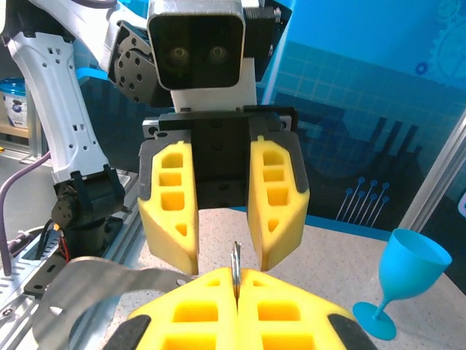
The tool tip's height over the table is 29.4 cm.
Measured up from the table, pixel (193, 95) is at 33.0 cm.
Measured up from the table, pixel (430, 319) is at 0.0 cm.
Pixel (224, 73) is 34.9 cm above the table.
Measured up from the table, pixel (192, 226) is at 29.2 cm.
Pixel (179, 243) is 28.7 cm above the table.
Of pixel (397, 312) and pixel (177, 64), pixel (397, 312) is lower.
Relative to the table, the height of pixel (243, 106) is 33.1 cm.
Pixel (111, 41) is 34.0 cm above the table.
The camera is 36.2 cm above the table.
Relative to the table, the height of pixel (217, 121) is 32.2 cm.
